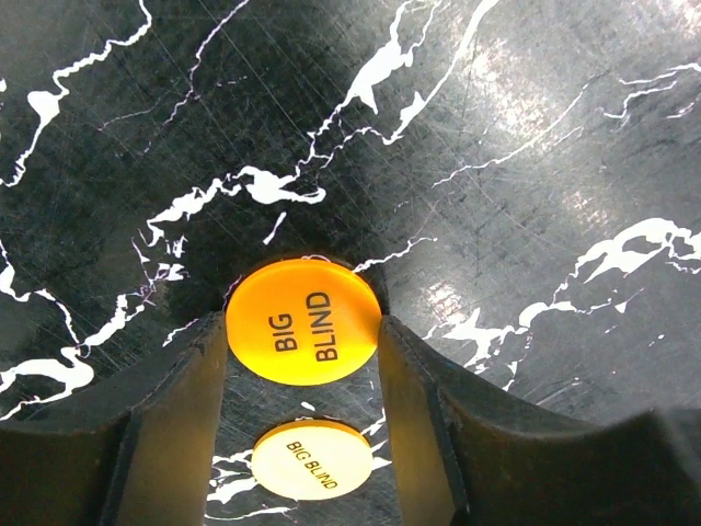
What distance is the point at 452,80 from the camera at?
113 mm.
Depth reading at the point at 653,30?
112 mm.
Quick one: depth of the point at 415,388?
100 mm.
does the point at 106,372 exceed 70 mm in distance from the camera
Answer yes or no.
Yes.
